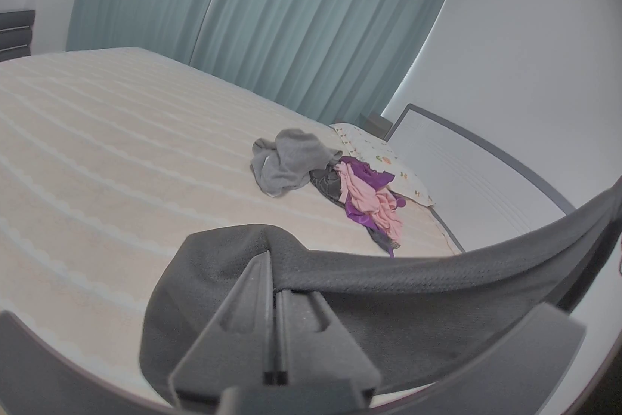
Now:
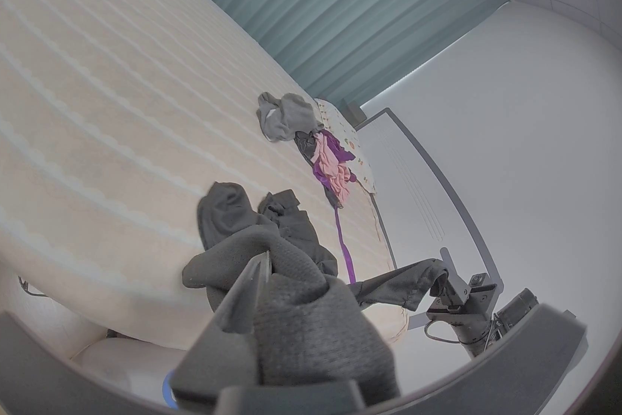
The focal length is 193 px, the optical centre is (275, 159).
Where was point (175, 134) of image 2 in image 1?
[123, 232]
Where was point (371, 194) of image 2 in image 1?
[430, 207]
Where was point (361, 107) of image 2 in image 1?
[382, 114]
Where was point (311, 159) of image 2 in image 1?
[340, 199]
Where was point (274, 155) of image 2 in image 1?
[285, 214]
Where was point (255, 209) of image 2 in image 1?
hidden
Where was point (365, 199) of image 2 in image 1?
[425, 216]
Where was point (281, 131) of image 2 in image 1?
[283, 181]
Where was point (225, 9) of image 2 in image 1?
[213, 70]
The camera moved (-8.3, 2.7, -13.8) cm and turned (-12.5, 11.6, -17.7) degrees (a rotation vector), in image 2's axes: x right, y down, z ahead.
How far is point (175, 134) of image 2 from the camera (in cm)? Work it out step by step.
In image 1: (123, 232)
Lens distortion: too large to triangulate
Estimated depth ≈ 30.8 cm
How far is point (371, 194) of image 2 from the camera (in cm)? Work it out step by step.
In image 1: (430, 207)
Lens distortion: too large to triangulate
Estimated depth ≈ 113.9 cm
